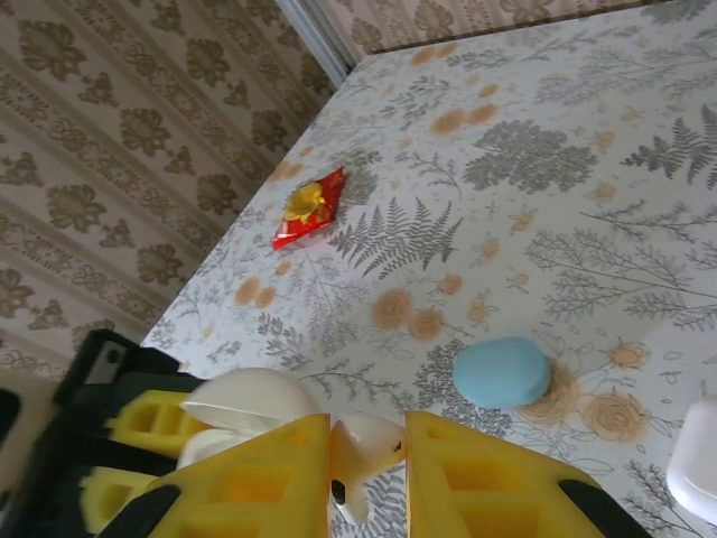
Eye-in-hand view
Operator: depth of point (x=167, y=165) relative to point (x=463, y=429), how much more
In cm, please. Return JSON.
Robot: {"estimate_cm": 56.8}
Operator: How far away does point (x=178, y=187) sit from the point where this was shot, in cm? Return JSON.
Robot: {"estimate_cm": 66.7}
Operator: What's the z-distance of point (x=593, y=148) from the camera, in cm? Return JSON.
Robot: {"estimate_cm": 36.1}
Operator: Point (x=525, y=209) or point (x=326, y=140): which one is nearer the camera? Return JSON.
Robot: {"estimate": "point (x=525, y=209)"}
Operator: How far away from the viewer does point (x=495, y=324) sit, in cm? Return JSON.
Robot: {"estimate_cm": 32.1}
